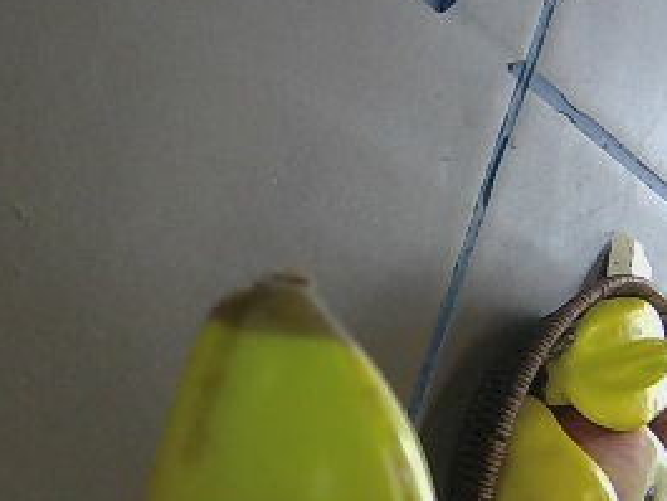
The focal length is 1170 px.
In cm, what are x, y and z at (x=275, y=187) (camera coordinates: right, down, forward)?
(-2.5, -2.7, 49.5)

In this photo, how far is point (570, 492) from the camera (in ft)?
2.026

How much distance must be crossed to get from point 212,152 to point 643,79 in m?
0.377

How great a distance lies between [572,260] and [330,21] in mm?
282

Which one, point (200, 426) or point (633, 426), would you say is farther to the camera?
point (633, 426)

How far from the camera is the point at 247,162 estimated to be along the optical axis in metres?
0.478

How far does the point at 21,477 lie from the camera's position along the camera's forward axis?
41.9cm

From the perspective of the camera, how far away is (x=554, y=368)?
0.654 meters

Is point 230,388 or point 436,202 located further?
point 436,202

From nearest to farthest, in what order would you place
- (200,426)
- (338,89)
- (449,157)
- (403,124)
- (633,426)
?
(200,426), (338,89), (403,124), (449,157), (633,426)

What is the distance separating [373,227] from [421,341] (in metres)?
0.081

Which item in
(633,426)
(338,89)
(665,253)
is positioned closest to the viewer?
(338,89)

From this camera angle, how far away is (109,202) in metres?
0.423

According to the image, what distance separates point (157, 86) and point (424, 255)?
0.682 ft

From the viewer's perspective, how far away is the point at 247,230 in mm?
487

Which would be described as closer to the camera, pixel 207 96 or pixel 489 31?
pixel 207 96

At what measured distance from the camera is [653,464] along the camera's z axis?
678mm

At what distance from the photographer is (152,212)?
0.441 m

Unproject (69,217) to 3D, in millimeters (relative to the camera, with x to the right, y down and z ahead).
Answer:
(-94, -11, 409)

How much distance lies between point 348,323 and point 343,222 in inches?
2.00

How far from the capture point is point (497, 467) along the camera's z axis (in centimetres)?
61.8

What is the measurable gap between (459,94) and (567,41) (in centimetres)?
10.7

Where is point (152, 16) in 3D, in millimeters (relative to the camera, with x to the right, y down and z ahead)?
(-66, -85, 420)
